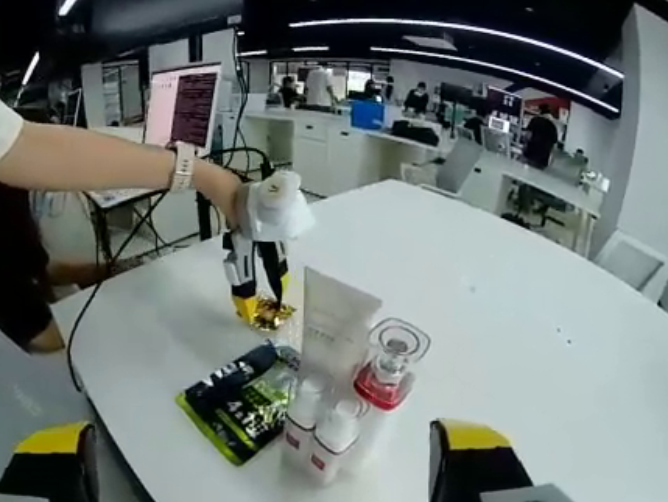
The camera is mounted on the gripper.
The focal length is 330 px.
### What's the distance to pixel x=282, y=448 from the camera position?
11.0 inches

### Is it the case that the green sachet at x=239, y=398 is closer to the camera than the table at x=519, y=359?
yes

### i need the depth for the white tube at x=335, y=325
8.9 inches

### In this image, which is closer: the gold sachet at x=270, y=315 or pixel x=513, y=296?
the gold sachet at x=270, y=315

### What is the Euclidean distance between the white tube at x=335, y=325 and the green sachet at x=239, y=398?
6.9 inches

